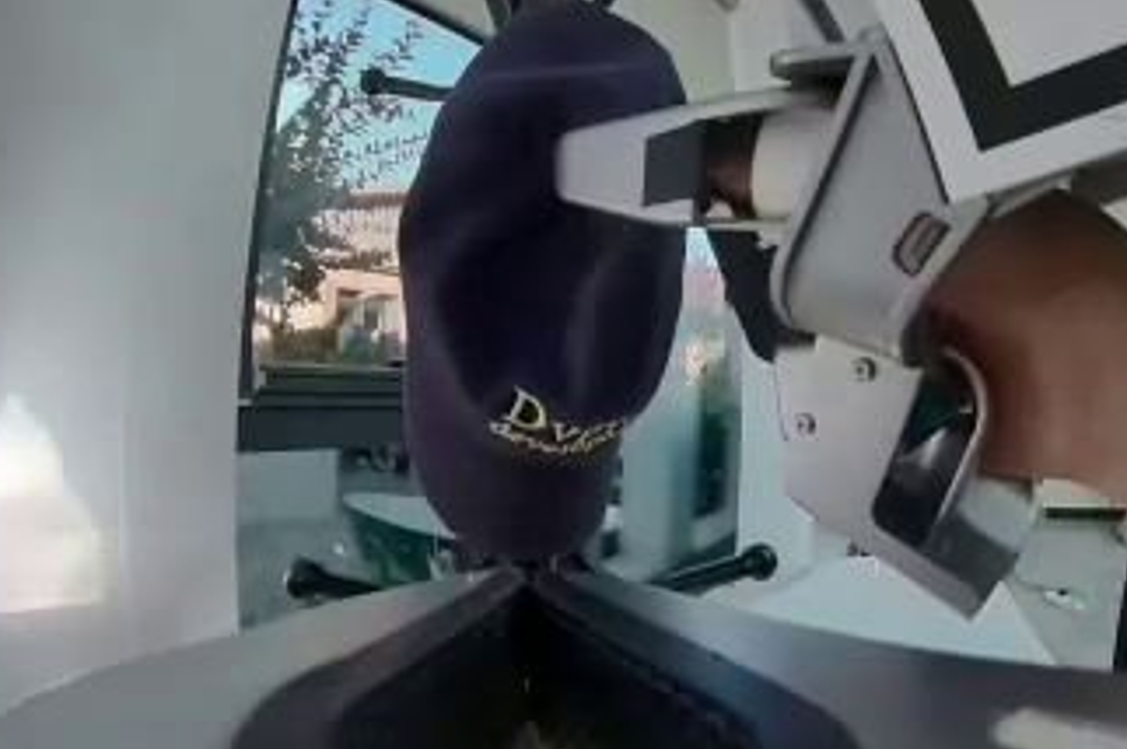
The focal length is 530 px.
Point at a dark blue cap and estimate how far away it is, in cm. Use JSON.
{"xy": [537, 306], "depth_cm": 19.6}
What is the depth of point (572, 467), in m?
0.233
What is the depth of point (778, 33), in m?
1.729
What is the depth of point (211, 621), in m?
0.371
